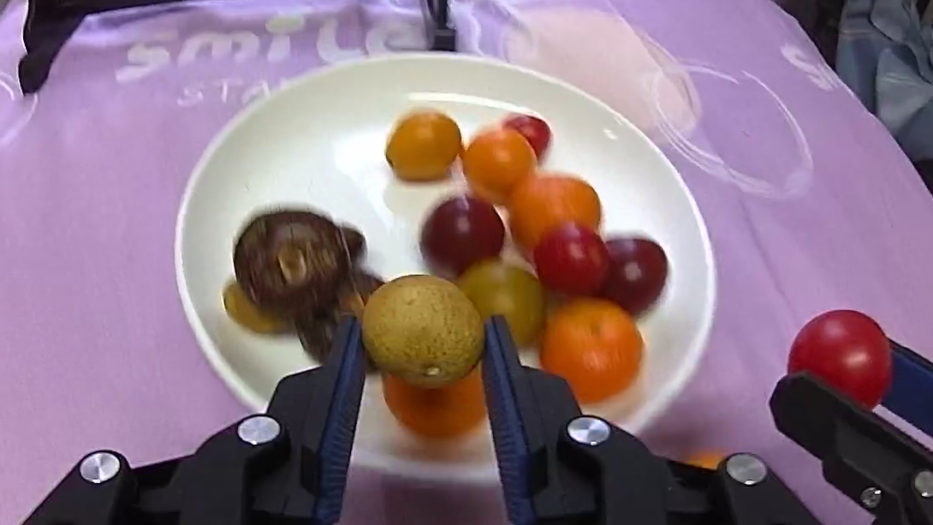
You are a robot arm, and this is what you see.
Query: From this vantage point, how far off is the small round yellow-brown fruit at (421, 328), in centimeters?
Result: ~11.0cm
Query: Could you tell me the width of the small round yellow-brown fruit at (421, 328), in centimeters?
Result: ~2.7cm
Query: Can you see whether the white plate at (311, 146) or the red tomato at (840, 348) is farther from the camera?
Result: The white plate
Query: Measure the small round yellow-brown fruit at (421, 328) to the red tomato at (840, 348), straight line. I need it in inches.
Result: ~4.0in
